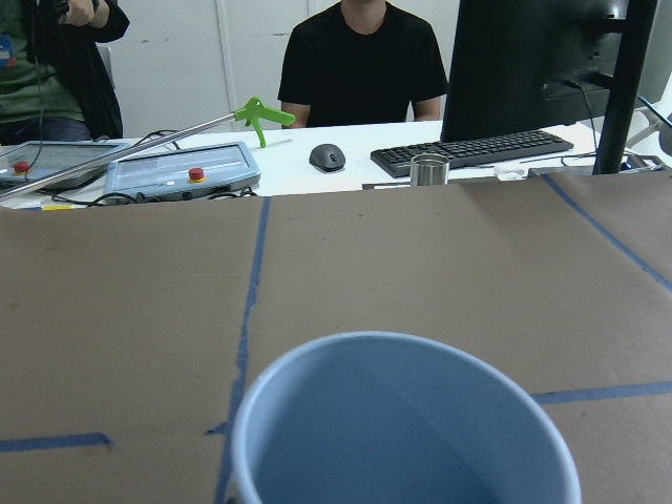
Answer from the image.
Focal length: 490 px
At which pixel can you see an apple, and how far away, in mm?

apple not visible

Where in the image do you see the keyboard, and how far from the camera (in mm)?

(x=473, y=152), 1045mm

